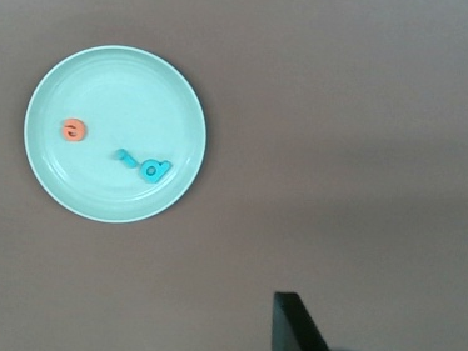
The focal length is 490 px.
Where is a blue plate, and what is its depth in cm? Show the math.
Location: (137, 159)
Endpoints: (25, 134), (205, 134)
Span in the image = 205 - 25 = 180 px
Actual span ≈ 19.9 cm
Depth = focal length · actual span / span in the image = 490 · 19.9 / 180 = 54.2 cm
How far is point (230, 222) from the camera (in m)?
0.573
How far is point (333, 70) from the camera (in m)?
0.538
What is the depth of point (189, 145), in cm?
54.2
